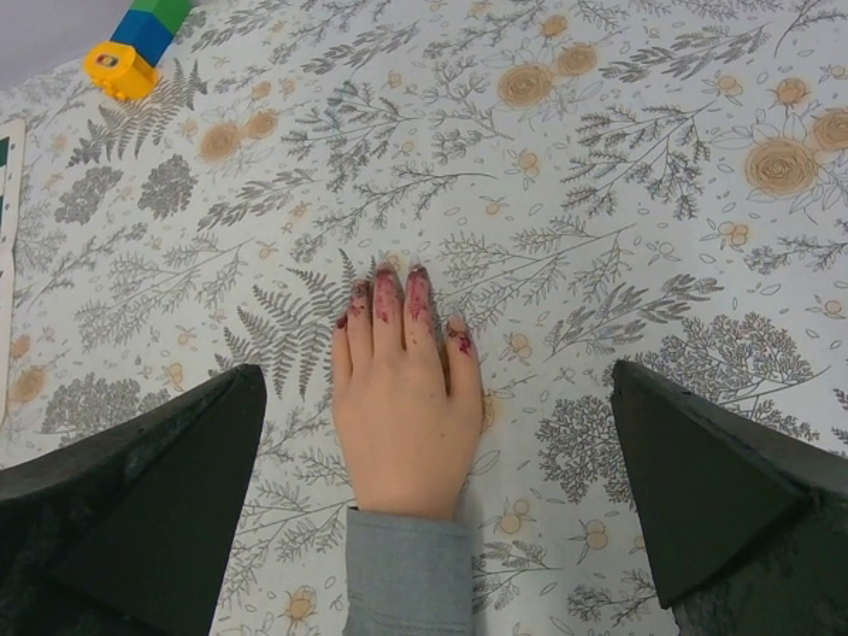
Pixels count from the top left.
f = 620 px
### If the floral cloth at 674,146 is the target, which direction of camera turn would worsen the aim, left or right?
left

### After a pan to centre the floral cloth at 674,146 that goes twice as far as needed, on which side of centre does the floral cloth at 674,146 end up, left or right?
left

